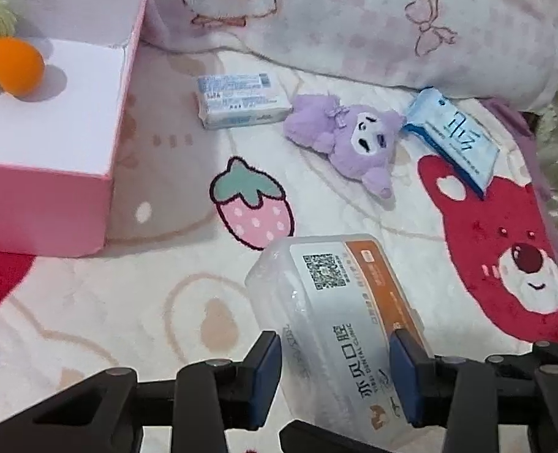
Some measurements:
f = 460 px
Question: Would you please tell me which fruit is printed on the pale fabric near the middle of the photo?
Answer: A strawberry

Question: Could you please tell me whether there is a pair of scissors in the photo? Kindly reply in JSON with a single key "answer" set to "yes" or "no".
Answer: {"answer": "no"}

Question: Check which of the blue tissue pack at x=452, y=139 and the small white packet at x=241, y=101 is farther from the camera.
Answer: the blue tissue pack

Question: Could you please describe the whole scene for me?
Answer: Several small items lie on a pale fabric decorated with cartoon-like prints, including a purple plush toy, some small packets and a clear plastic-wrapped package. A pink box with a white interior sits on the left with a round orange object inside. Black gripper fingers reach in from the bottom, around the plastic-wrapped package.

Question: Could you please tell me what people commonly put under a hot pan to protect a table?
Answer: A trivet

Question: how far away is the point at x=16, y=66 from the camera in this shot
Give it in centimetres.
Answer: 29.3cm

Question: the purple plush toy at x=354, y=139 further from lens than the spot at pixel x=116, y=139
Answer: yes

